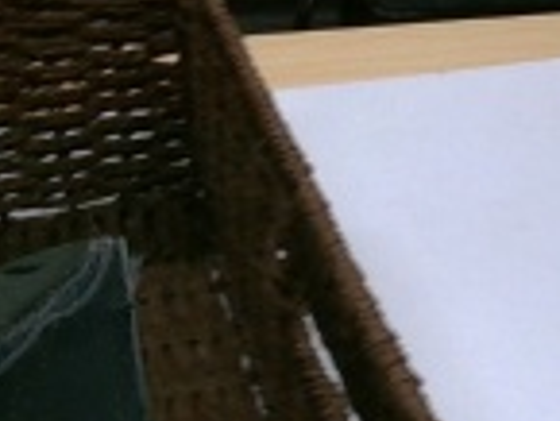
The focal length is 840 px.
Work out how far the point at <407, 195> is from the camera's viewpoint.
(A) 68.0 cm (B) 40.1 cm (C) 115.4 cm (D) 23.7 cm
B
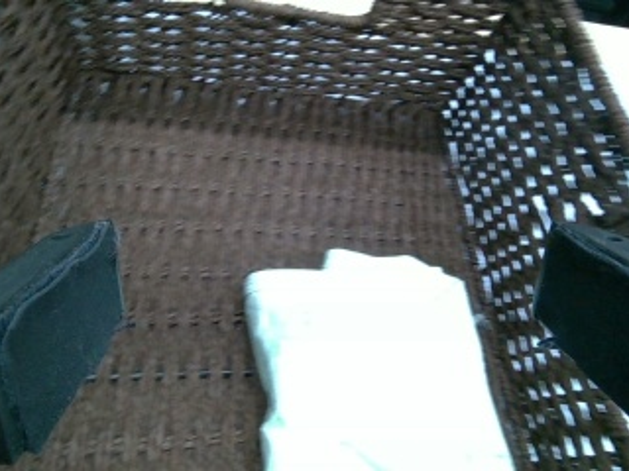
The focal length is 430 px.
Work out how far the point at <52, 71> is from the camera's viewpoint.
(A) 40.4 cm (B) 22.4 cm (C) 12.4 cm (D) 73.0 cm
B
